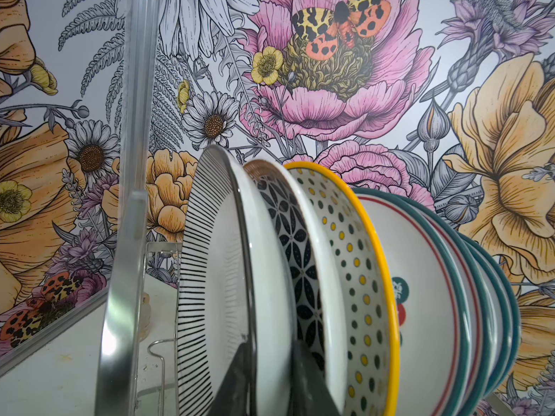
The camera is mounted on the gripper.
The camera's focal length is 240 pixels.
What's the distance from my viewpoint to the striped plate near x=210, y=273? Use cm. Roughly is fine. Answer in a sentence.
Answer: The z-distance from the camera to the striped plate near x=210, y=273 is 21 centimetres.
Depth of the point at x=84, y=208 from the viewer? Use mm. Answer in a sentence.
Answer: Along the camera's viewing axis, the point at x=84, y=208 is 462 millimetres out.
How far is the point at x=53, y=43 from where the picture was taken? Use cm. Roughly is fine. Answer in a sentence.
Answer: From where the picture was taken, the point at x=53, y=43 is about 34 centimetres away.
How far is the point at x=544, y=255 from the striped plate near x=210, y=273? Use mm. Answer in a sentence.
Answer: distance from the point at x=544, y=255 to the striped plate near x=210, y=273 is roughly 556 millimetres
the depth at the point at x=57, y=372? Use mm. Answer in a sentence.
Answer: The point at x=57, y=372 sits 389 millimetres from the camera.
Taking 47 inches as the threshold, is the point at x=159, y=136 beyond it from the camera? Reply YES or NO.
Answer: NO
